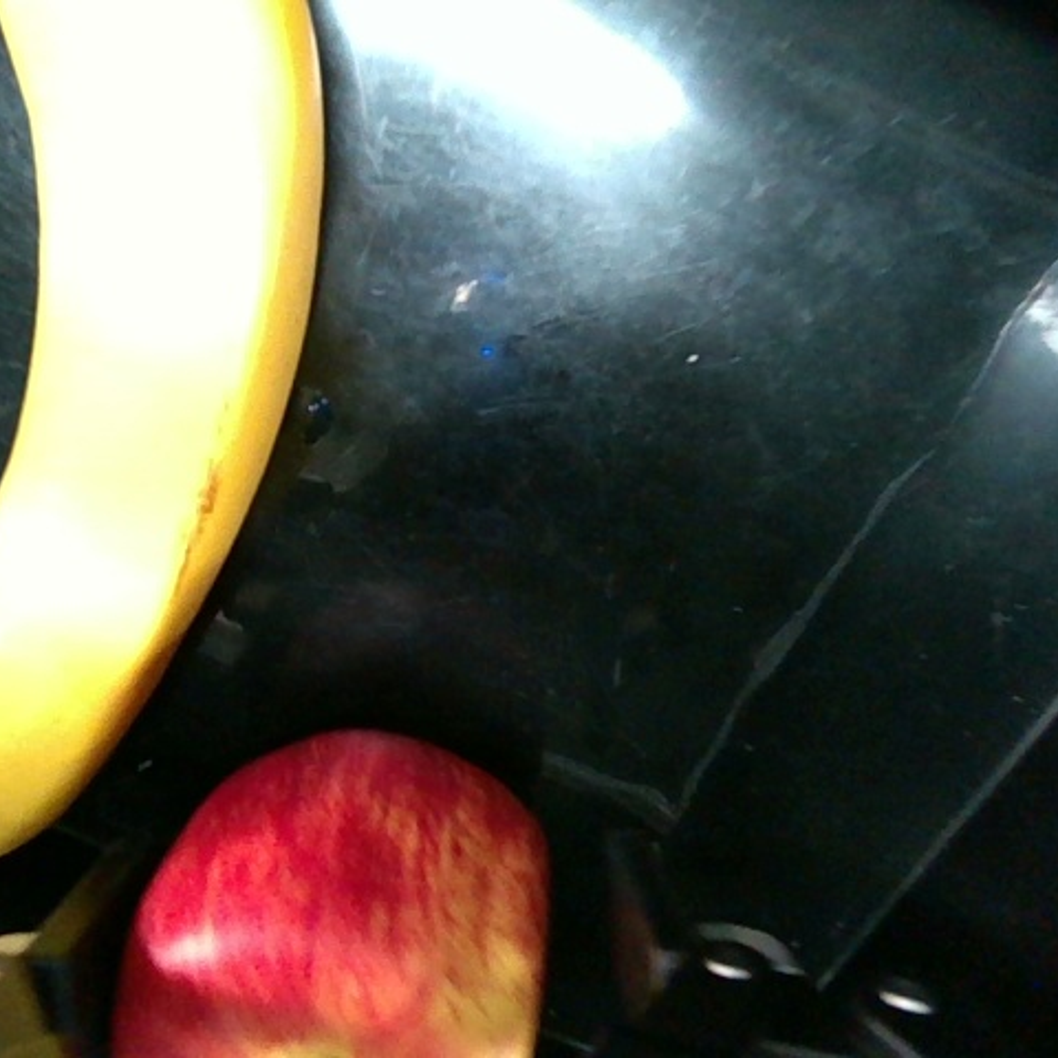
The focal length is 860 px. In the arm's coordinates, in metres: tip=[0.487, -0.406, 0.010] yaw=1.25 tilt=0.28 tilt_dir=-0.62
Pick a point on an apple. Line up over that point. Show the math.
Apple: at (342, 904)
Where the gripper would land: (396, 816)
Gap right in the image ~ 0.001 m
Gap up in the image ~ 0.026 m (measured in the arm's xy plane; from this camera angle, the point appears below the landing spot)
Image right, in the arm's axes = (cos(yaw), sin(yaw)) = (cos(1.25), sin(1.25)) = (0.315, 0.949)
Image up, in the arm's axes = (-sin(yaw), cos(yaw)) = (-0.949, 0.315)
Move = gap right * image right + gap up * image up = 0.001 * (0.315, 0.949) + 0.026 * (-0.949, 0.315) = (-0.024, 0.009) m
New position = tip + move = (0.487, -0.406) + (-0.024, 0.009) = (0.463, -0.397) m
Length of the move = sqrt((-0.024)**2 + 0.009**2) = 0.026 m
Lined up before moving (within 0.02 m)? 0.026 >= 0.02, so no
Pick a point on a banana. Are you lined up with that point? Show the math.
Banana: at (173, 109)
Where the gripper would land: (396, 816)
Gap right in the image ~ -0.019 m
Gap up in the image ~ 0.129 m
Image right, in the arm's axes = (cos(yaw), sin(yaw)) = (cos(1.25), sin(1.25)) = (0.315, 0.949)
Image up, in the arm's axes = (-sin(yaw), cos(yaw)) = (-0.949, 0.315)
Move = gap right * image right + gap up * image up = -0.019 * (0.315, 0.949) + 0.129 * (-0.949, 0.315) = (-0.128, 0.023) m
New position = tip + move = (0.487, -0.406) + (-0.128, 0.023) = (0.359, -0.383) m
Length of the move = sqrt((-0.128)**2 + 0.023**2) = 0.130 m
Lined up (within 0.02 m)? 0.130 >= 0.02, so no
